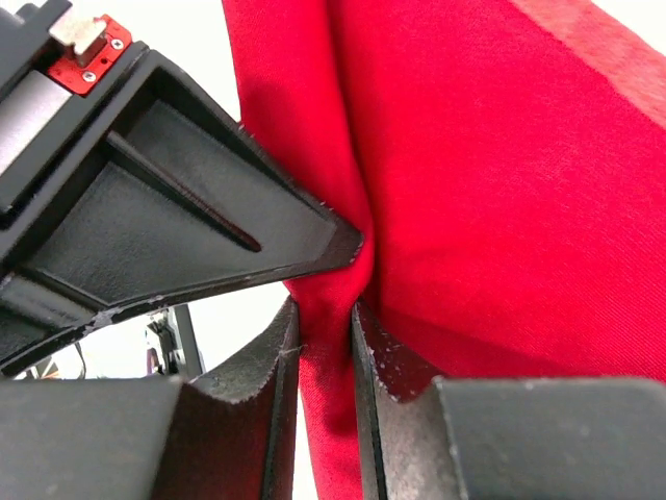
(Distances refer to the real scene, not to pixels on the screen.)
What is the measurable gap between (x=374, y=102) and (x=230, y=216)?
57 mm

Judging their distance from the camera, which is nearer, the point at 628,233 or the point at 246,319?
the point at 628,233

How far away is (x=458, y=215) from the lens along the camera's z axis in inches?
4.62

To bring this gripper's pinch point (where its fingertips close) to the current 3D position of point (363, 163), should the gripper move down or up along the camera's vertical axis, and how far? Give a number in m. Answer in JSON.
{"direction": "up", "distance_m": 0.050}

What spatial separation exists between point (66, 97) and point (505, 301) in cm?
11.9

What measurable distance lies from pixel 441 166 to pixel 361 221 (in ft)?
0.107

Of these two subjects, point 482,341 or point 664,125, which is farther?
point 482,341

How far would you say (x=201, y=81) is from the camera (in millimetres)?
200

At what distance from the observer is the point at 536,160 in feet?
0.336

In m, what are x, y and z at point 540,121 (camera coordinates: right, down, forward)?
(0.052, -0.032, 0.100)

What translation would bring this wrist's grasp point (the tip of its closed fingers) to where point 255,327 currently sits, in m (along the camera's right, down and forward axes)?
(-0.040, 0.022, 0.077)

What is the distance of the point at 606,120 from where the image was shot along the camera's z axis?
3.65 inches

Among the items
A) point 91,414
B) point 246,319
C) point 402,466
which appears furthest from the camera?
point 246,319

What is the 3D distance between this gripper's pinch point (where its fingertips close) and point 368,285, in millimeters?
18

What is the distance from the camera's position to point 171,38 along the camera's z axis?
21.1 centimetres

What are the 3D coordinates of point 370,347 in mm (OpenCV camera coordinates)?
(10, 24, 101)

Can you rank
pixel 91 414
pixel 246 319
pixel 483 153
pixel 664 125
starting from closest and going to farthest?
pixel 91 414 < pixel 664 125 < pixel 483 153 < pixel 246 319

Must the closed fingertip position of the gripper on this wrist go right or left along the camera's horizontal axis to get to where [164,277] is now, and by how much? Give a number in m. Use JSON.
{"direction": "left", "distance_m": 0.042}

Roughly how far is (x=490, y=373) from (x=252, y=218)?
84 mm

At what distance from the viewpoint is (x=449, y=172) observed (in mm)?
117

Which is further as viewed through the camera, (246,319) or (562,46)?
(246,319)

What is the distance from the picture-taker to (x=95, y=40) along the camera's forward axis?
8.5cm

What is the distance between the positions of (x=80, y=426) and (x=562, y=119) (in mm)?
110

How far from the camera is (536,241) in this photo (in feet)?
0.349

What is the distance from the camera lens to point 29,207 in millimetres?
82

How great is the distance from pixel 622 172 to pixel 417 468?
0.085m

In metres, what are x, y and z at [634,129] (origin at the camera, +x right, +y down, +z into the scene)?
(0.068, -0.027, 0.090)
